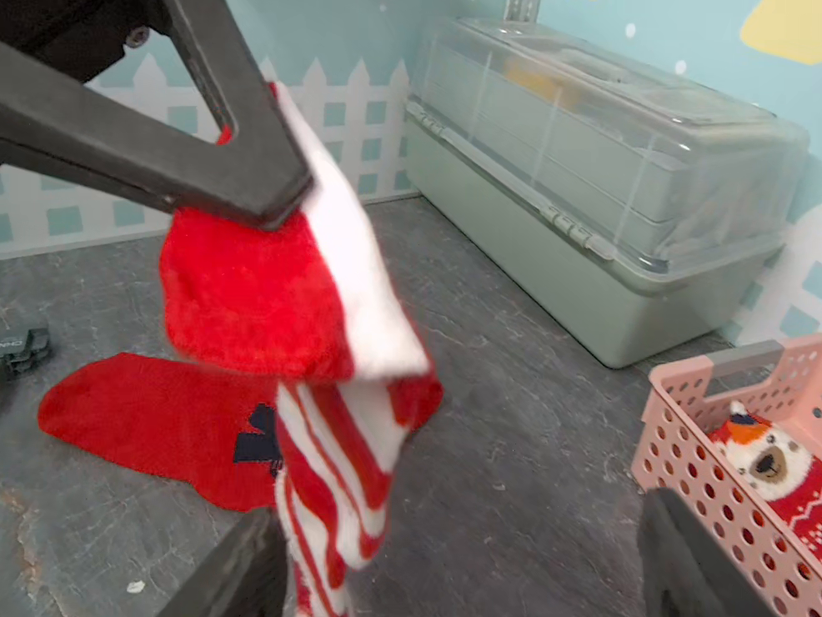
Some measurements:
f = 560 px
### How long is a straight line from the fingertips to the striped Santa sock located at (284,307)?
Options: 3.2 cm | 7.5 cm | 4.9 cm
4.9 cm

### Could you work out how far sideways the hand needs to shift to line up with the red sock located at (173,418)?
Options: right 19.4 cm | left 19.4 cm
left 19.4 cm

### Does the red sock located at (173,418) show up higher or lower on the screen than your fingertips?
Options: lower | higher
higher

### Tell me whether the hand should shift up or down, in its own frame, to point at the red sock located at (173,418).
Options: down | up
down

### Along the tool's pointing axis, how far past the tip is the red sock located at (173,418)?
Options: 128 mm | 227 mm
227 mm

